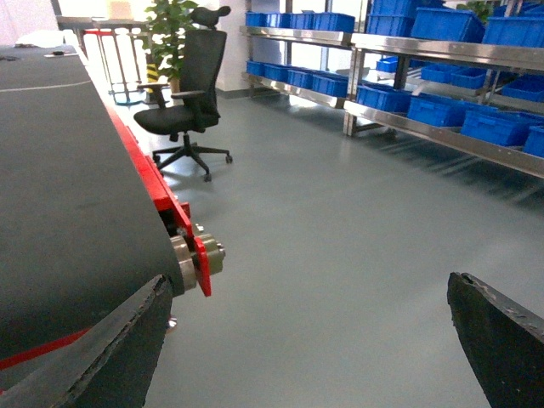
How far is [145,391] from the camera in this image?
3.43 inches

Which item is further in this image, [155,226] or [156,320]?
[155,226]

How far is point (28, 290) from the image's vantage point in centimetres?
40.8

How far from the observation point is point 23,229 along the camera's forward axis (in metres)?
0.507

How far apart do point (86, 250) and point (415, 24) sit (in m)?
2.593

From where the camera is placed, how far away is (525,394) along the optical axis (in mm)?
74

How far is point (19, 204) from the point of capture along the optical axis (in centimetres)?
57.1

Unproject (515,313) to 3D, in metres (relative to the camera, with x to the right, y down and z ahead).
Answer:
(0.056, 0.024, 0.080)

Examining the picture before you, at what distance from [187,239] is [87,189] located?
0.247 meters

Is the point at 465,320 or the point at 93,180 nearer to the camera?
the point at 465,320

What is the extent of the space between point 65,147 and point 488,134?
2.355 meters

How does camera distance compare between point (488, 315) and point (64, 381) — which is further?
point (488, 315)

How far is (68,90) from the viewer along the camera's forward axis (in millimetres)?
1323

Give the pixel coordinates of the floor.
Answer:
(340, 220)

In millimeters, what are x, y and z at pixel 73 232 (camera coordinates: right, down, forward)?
(-302, 31, 503)

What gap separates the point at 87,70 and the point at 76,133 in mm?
1069

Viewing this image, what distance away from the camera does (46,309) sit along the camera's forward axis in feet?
1.333

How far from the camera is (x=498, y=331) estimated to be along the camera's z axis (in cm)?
8.0
